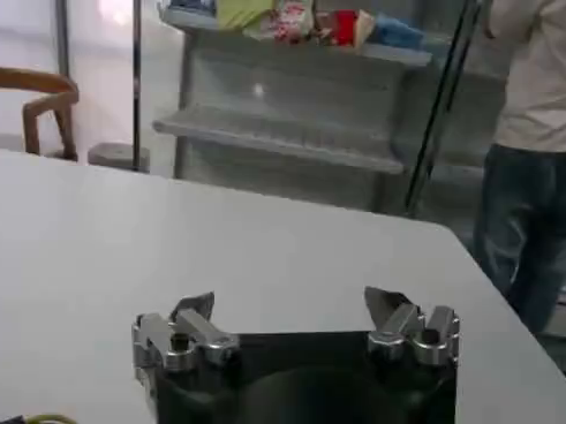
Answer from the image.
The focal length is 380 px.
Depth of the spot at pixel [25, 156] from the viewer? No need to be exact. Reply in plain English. Maybe 690 mm.
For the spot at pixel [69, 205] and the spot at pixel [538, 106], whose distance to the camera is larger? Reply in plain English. That's the spot at pixel [538, 106].
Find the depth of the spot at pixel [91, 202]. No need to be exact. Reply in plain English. Roughly 557 mm.
